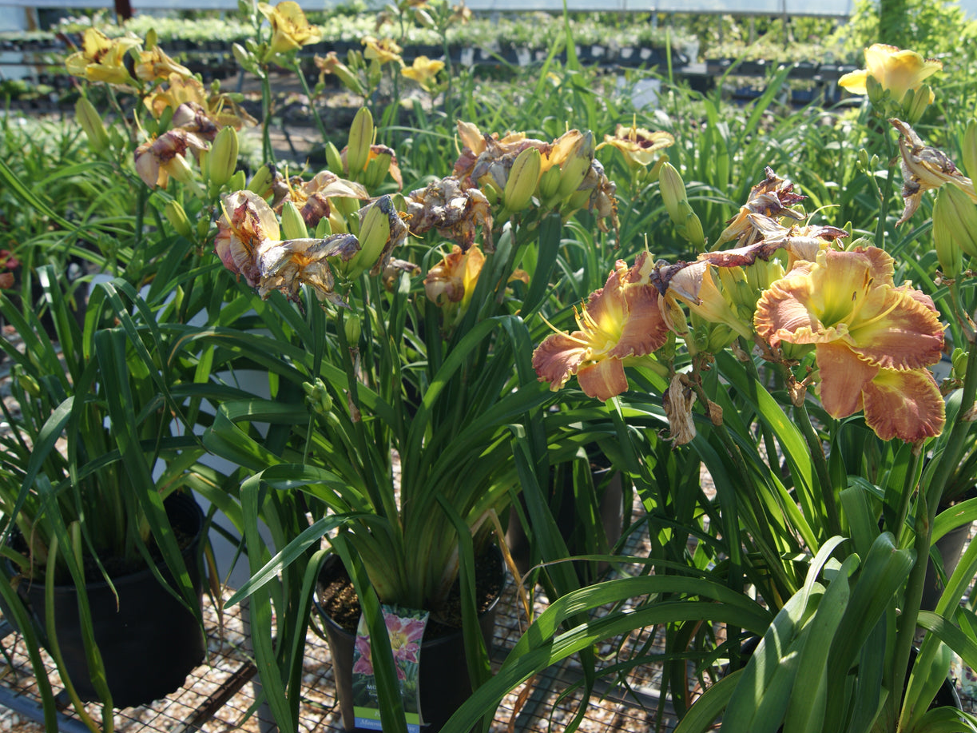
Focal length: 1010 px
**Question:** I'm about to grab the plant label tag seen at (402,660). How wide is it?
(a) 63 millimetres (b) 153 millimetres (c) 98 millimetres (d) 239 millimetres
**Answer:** (a)

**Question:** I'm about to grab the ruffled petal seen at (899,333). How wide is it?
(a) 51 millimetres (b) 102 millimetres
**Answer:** (a)

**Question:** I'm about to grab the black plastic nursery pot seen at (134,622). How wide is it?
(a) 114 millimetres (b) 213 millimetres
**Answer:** (b)

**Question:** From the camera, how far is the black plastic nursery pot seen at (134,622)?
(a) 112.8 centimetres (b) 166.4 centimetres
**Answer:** (a)

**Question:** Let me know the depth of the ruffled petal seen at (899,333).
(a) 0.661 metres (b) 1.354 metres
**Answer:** (a)

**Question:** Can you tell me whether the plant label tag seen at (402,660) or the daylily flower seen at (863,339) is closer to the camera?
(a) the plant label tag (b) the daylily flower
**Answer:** (b)

